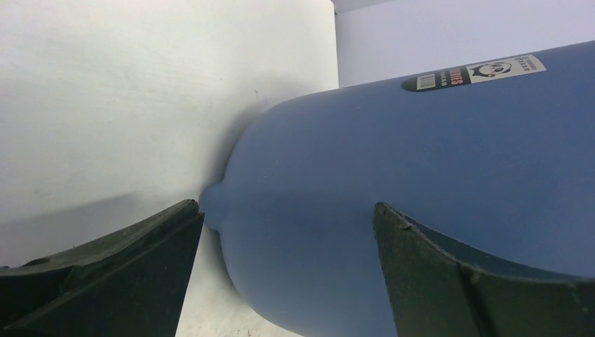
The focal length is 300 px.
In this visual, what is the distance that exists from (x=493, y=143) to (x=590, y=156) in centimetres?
3.1

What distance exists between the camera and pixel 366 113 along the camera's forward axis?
0.173 meters

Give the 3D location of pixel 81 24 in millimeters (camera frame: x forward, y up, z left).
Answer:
(143, 70, 103)

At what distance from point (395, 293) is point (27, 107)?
0.547ft

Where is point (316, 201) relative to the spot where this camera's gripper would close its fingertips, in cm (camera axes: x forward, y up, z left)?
(1.6, 0.1, -1.6)

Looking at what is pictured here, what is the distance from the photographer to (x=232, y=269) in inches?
8.18

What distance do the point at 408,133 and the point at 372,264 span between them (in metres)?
0.069

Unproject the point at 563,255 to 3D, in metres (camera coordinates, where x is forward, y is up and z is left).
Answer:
(0.111, -0.031, -0.099)

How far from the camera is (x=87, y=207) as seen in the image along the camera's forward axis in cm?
14.6

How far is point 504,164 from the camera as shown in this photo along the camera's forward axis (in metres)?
0.126

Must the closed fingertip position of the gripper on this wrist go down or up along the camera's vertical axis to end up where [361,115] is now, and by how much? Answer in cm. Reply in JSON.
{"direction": "up", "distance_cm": 4.9}

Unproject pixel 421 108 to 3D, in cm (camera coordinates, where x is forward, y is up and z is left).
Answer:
(15.9, 3.4, -6.6)

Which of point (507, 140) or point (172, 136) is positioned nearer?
point (507, 140)

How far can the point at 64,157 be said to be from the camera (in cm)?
13.7

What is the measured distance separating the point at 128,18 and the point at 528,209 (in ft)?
0.702

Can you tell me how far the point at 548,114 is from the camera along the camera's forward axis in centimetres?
12.5

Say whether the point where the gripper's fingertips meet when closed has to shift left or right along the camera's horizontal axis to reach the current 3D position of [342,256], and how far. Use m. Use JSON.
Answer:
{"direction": "right", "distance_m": 0.030}

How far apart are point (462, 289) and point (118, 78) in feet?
0.585

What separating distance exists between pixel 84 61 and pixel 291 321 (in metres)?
0.190

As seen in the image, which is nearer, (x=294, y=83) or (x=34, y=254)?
(x=34, y=254)

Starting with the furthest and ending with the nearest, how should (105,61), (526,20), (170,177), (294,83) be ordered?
(526,20), (294,83), (170,177), (105,61)

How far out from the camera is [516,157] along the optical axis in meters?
0.124

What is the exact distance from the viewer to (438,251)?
0.274 feet

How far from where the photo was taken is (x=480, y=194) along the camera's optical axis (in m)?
0.126

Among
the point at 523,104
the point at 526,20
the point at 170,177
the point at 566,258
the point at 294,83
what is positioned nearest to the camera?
the point at 566,258

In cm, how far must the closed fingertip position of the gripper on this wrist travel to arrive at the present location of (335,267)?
4.5

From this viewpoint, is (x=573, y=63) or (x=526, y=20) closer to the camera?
(x=573, y=63)
